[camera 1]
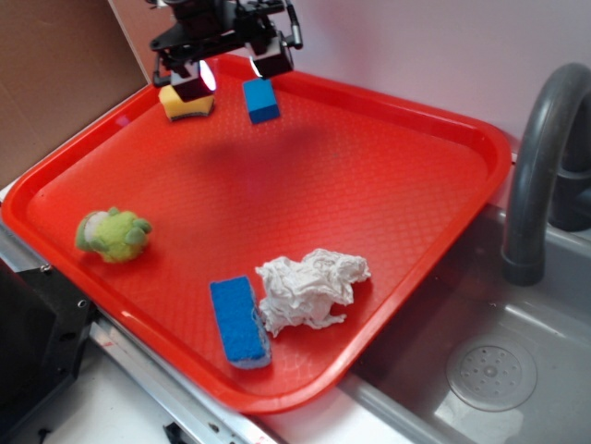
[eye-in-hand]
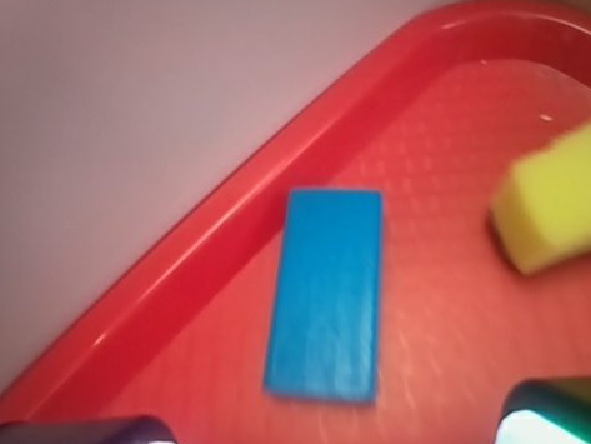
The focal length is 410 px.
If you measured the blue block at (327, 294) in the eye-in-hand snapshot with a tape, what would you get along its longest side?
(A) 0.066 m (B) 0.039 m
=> (A)
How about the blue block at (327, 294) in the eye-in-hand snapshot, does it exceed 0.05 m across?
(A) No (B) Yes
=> (A)
